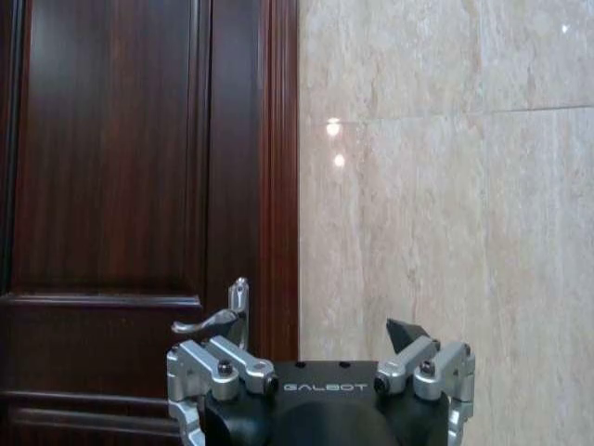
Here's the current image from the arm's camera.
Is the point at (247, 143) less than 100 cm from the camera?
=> Yes
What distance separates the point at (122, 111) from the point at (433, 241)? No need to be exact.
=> Approximately 59 cm
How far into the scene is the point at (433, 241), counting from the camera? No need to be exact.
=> Approximately 40 cm
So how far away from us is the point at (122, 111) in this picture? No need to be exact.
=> Approximately 59 cm
